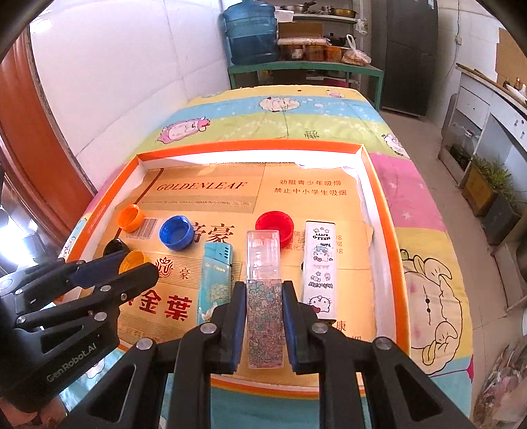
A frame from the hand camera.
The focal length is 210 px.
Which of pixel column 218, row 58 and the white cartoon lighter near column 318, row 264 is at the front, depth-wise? the white cartoon lighter near column 318, row 264
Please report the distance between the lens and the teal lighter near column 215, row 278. about 142 mm
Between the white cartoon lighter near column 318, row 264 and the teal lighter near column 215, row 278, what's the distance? about 74 mm
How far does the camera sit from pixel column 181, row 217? about 179 mm
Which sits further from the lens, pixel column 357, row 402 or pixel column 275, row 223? pixel column 275, row 223
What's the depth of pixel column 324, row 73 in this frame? about 1531 mm
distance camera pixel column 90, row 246 about 179 mm
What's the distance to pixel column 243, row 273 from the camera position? about 154 mm
